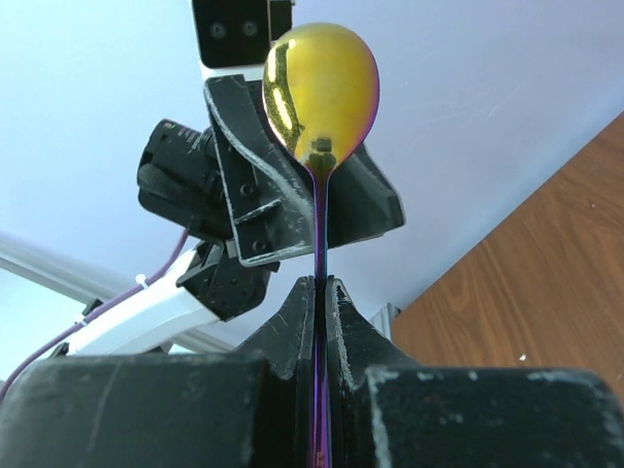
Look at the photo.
Query: Say whether the surface at 621,194 is located less than 1 m from the camera that shot this.
Result: Yes
Query: Say whether the surface at 368,301 is located less than 0.3 m from the camera that shot this.
Result: No
Query: Say whether the surface at 230,173 is located less than 0.38 m from the camera that shot this.
Result: Yes
Query: Say whether the surface at 139,266 is located less than 1 m from the camera that shot this.
Result: Yes
Query: Say whether the surface at 90,26 is located less than 0.2 m from the camera that shot this.
Result: No
Query: Say whether the surface at 527,292 is located less than 0.8 m from the camera that shot this.
Result: Yes
Query: The surface at 170,134: less than 0.67 m from camera?
Result: Yes
